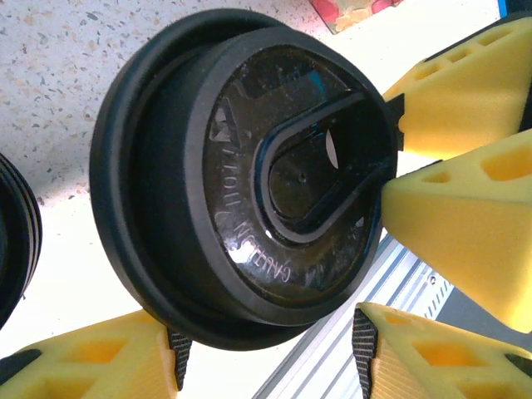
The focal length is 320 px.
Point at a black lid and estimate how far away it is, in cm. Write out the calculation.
Position in the image: (238, 230)
Opposite edges: (184, 334), (290, 29)
Apparent size = sqrt((290 - 184)^2 + (334 - 29)^2) = 323 px
Physical size ≈ 7.2 cm
Distance from the camera = focal length * physical size / apparent size = 320 * 7.2 / 323 = 7.1 cm
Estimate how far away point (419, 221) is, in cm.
7.9
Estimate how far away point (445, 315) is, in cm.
41.2
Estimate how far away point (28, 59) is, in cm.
15.0
